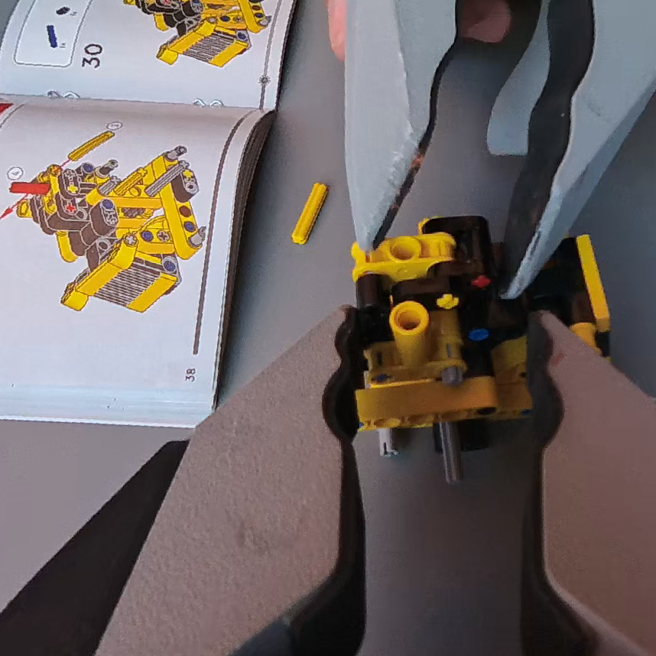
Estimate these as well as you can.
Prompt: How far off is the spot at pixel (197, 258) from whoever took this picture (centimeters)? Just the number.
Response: 19.2

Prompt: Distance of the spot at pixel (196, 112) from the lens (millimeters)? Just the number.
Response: 233

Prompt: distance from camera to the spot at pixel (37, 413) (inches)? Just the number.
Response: 7.5

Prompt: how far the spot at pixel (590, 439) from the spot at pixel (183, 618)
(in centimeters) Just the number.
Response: 6.0

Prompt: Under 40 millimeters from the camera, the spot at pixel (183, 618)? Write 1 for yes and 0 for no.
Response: 0

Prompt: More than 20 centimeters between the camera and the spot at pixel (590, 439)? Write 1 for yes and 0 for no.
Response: 0

